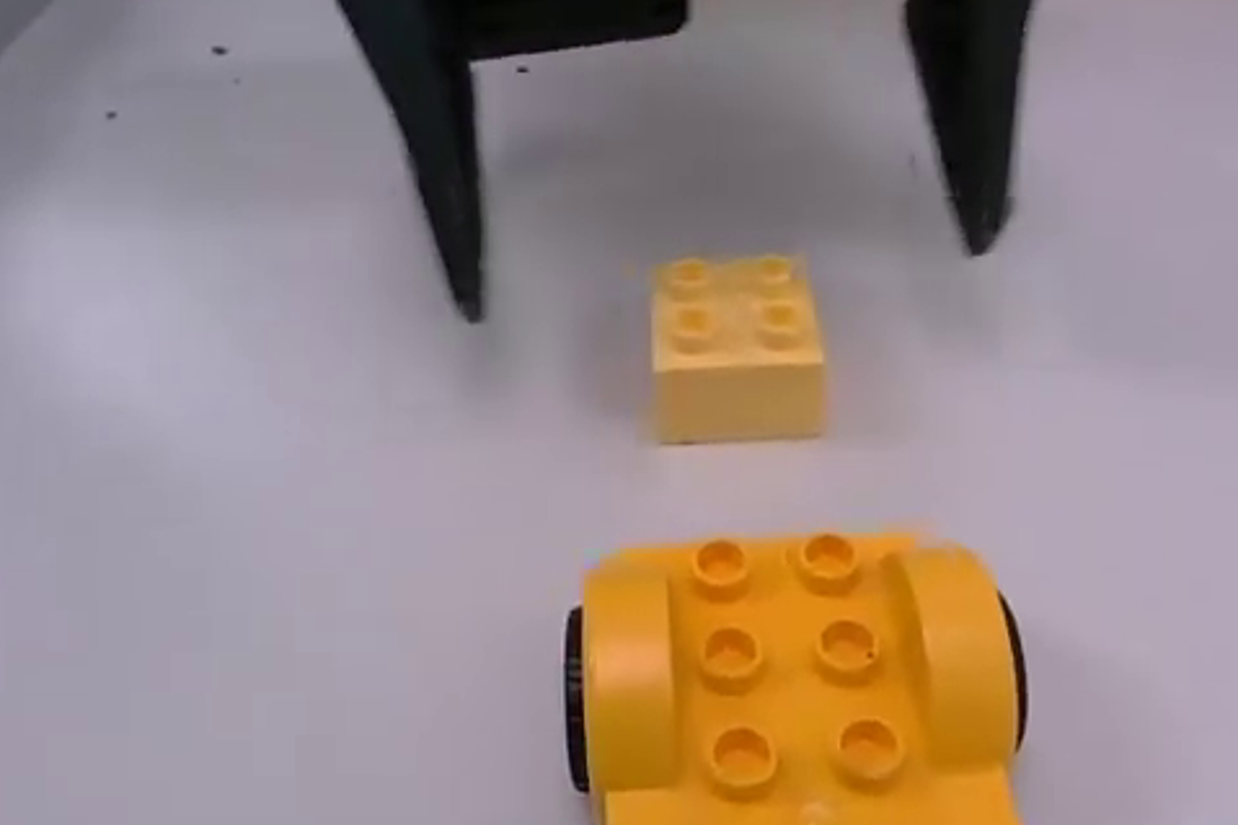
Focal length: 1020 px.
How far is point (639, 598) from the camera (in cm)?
13.6
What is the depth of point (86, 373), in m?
0.22
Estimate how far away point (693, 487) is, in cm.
19.2
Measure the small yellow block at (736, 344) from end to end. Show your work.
True span ~ 3.7 cm
Opposite edges: (734, 263), (740, 439)
Apparent span = sqrt((740 - 734)**2 + (439 - 263)**2) = 176 px
